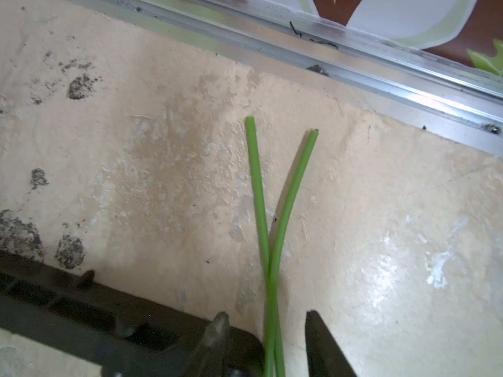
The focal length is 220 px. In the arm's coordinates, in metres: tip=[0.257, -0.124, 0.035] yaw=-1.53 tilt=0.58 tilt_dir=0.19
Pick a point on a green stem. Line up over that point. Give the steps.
Green stem: at (274, 257)
Spot straight below the gripper: (271, 304)
Offset right in the image: about 0.002 m
Offset up in the image: about 0.023 m
Image right, in the arm's axes = (cos(yaw), sin(yaw)) = (cos(-1.53), sin(-1.53)) = (0.041, -0.999)
Image up, in the arm's axes = (-sin(yaw), cos(yaw)) = (0.999, 0.041)
Move = offset right * image right + offset up * image up = 0.002 * (0.041, -0.999) + 0.023 * (0.999, 0.041) = (0.023, -0.001) m
Goal = tip + move = (0.257, -0.124) + (0.023, -0.001) = (0.280, -0.125) m
Distance to move = sqrt(0.023^2 + (-0.001)^2) = 0.023 m
Lined up already (within 0.02 m)? 0.023 >= 0.02, so no
